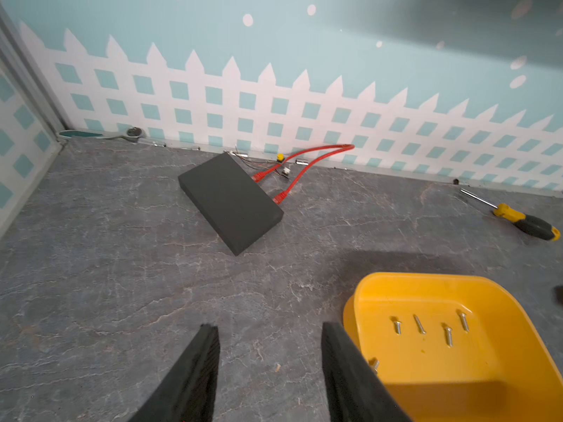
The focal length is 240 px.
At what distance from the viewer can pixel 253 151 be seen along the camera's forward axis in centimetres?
50.9

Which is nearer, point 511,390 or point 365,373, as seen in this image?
point 365,373

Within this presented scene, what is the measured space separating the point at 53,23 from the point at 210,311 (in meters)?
0.44

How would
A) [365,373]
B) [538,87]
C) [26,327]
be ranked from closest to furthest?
[365,373] < [26,327] < [538,87]

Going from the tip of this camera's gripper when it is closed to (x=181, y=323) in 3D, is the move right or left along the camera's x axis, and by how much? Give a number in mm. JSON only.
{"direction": "left", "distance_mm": 122}

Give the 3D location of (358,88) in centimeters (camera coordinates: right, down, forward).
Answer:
(13.3, -20.1, 41.5)

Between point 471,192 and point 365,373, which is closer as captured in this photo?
point 365,373

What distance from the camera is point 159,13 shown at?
31.0 centimetres

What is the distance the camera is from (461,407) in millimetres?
320

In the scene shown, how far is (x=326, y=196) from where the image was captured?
18.04 inches

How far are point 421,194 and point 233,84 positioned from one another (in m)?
0.43

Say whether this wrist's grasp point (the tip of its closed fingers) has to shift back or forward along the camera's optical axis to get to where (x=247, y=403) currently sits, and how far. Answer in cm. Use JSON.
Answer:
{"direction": "forward", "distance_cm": 17.6}

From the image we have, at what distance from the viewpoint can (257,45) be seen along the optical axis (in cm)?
35.0

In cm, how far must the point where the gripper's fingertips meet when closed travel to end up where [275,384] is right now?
24.0

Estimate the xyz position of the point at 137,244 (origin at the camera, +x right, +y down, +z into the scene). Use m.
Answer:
(-0.213, 0.045, 0.334)

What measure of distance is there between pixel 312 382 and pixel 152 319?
0.698 ft

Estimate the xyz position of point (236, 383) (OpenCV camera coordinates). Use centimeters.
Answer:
(-5.4, 18.9, 28.0)

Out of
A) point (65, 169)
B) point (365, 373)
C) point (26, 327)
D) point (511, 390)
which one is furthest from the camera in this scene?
point (65, 169)

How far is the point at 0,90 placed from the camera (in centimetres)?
32.2

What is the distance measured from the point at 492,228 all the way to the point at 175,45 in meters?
0.67

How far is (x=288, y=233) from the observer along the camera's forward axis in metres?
0.40

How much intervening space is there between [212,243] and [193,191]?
8.4 centimetres

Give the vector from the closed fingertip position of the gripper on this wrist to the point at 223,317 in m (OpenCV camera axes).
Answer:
(-0.072, 0.083, 0.215)

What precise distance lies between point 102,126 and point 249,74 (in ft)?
1.03

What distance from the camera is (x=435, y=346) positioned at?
35.3 centimetres

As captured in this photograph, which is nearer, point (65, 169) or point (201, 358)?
point (201, 358)

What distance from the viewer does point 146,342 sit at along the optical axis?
27.9 cm
